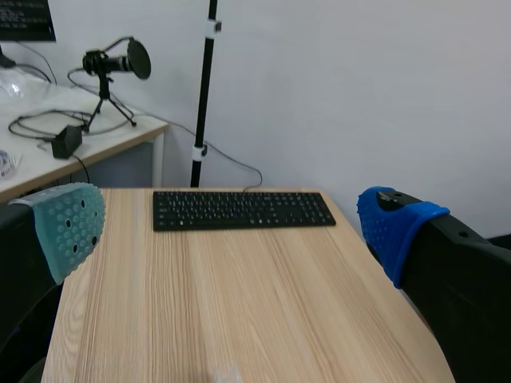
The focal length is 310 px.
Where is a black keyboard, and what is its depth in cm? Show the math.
Position in the image: (178, 211)
Edge pixels: (153, 211), (329, 211)
Size in pixels = 329 − 153 = 176 px
Physical size ≈ 40.5 cm
Depth = focal length × physical size ÷ size in pixels = 310 × 40.5 ÷ 176 = 71.3 cm
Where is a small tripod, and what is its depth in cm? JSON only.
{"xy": [105, 80], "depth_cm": 83.3}
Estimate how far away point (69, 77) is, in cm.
107.3
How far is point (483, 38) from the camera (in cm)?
59.0
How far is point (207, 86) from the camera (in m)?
0.686
